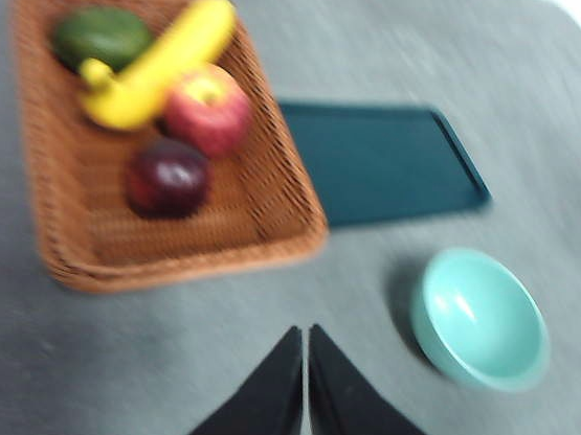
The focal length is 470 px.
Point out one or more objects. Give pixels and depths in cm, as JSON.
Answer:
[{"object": "banana", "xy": [156, 64], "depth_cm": 40.5}, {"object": "wicker basket", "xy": [77, 225], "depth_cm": 33.6}, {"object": "dark maroon plum", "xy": [168, 178], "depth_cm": 33.6}, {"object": "green fruit", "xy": [101, 35], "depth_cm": 39.7}, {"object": "red apple", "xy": [209, 111], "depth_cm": 37.5}]

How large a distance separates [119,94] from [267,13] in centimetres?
31.7

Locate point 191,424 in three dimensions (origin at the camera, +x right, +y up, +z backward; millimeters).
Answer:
(-66, -138, -318)

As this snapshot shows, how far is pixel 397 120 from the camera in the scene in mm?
583

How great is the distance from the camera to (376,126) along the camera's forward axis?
0.561m

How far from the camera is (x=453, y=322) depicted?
17.45 inches

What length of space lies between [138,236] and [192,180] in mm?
65

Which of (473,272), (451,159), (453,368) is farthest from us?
(451,159)

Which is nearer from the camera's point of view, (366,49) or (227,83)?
(227,83)

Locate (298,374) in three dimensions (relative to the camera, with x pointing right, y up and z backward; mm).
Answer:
(2, -33, -100)

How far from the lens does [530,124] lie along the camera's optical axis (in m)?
0.703

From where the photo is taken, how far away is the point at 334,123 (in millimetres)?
535

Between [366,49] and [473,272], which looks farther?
[366,49]

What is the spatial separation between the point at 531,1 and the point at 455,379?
902mm

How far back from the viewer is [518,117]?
703 mm

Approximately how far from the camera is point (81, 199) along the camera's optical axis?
36.2 cm

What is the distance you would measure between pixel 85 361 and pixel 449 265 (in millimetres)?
311

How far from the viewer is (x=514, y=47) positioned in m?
0.826
